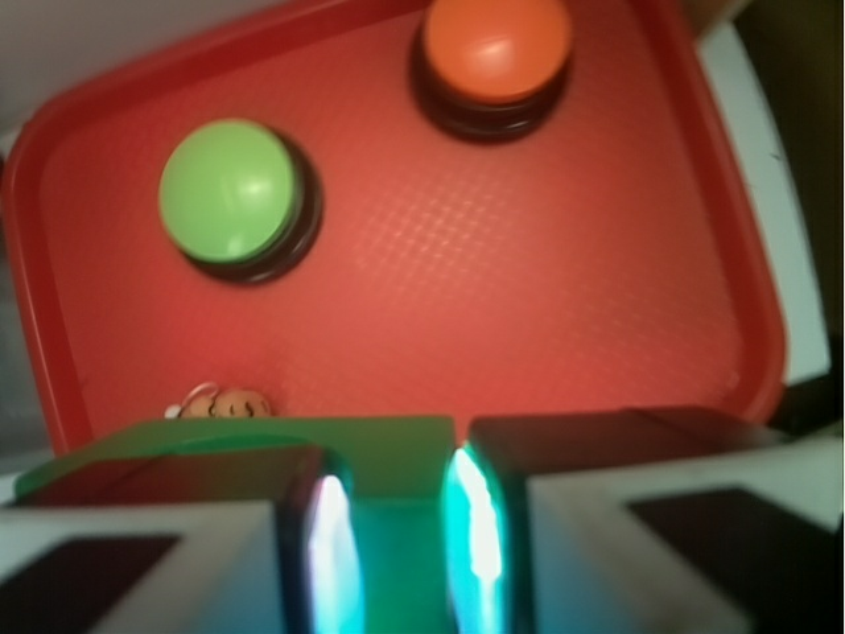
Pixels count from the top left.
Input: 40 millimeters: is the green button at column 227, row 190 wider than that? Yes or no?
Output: Yes
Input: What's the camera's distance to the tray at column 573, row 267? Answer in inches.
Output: About 9.4 inches
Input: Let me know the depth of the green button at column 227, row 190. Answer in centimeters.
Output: About 21.6 centimeters
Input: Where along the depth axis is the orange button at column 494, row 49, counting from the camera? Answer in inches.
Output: About 8.3 inches
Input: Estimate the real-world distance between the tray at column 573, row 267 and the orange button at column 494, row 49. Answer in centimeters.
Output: About 12.0 centimeters
